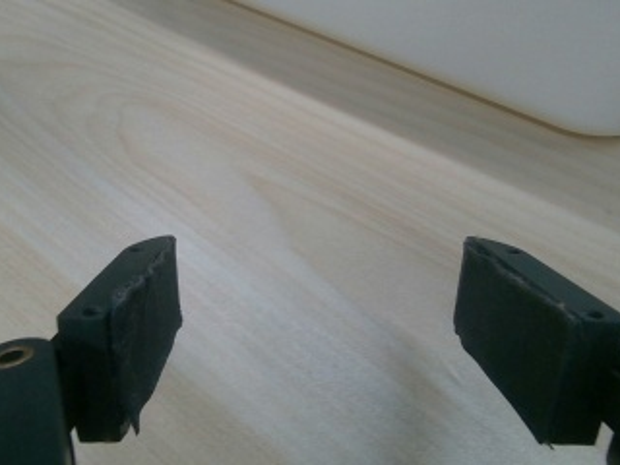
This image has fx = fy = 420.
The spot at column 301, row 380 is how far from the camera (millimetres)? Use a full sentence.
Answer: The camera is separated from the spot at column 301, row 380 by 124 millimetres.
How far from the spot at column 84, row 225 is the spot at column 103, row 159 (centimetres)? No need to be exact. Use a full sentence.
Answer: The segment joining the spot at column 103, row 159 and the spot at column 84, row 225 has a length of 3 centimetres.
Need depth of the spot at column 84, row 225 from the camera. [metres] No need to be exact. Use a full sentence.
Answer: From where the picture was taken, the spot at column 84, row 225 is about 0.15 metres away.
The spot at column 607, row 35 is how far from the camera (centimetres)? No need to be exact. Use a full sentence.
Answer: The z-distance from the camera to the spot at column 607, row 35 is 14 centimetres.
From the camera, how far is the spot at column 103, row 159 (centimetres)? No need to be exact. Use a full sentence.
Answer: The spot at column 103, row 159 has a depth from the camera of 17 centimetres.
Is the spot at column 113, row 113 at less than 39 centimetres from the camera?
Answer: yes
